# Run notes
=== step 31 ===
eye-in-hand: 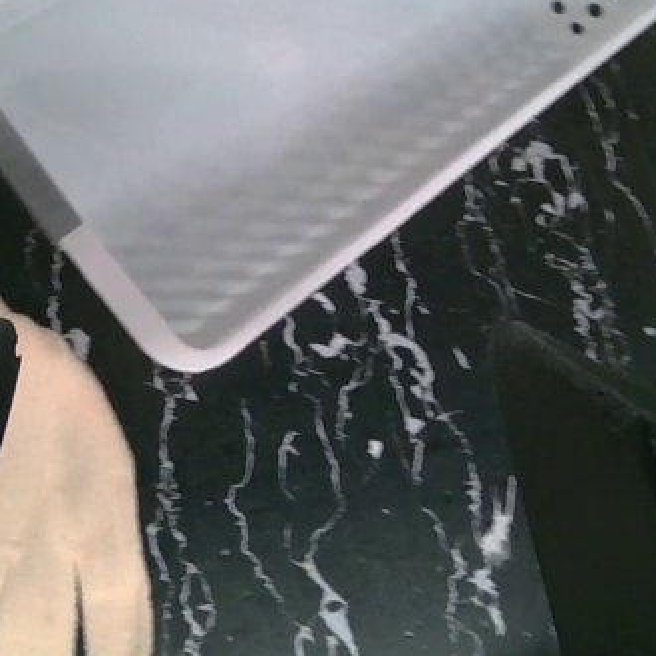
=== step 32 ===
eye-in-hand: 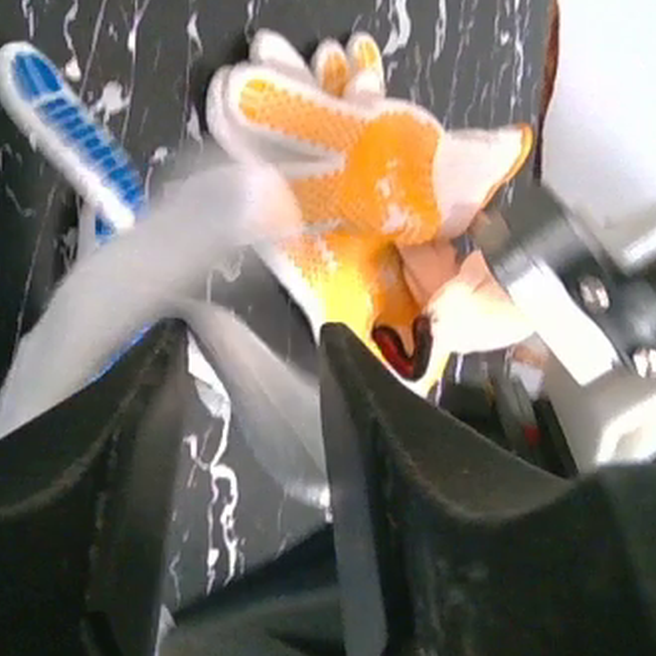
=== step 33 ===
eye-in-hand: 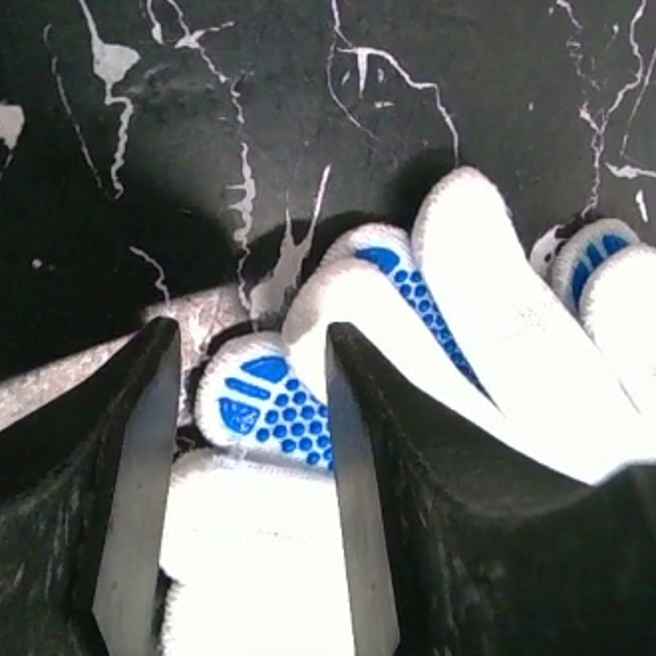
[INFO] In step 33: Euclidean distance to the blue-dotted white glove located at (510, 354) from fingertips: 6.6 centimeters.
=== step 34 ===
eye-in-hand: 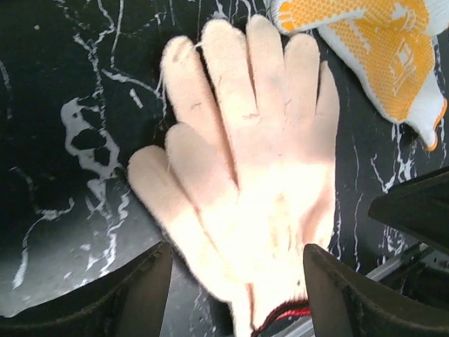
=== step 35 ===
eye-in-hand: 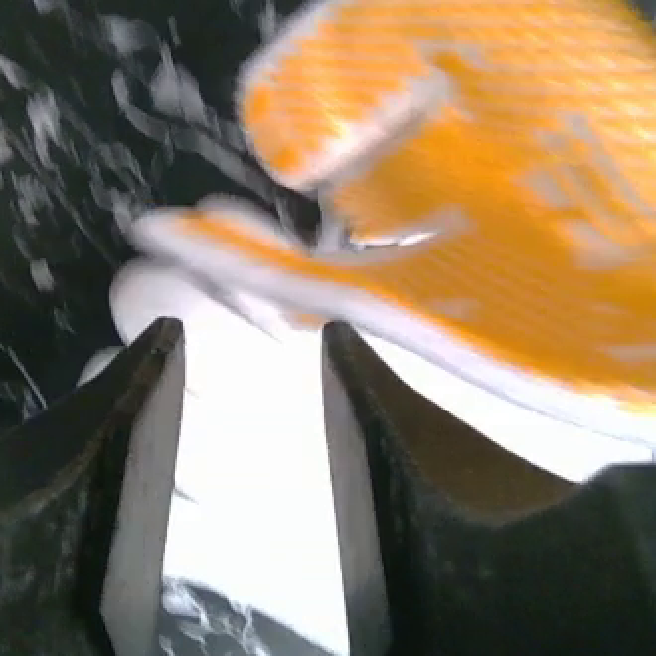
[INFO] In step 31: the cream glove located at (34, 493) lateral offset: Left 8.5 centimeters.
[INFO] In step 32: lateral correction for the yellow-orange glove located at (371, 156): Right.
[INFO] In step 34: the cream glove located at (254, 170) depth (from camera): 22.8 centimeters.
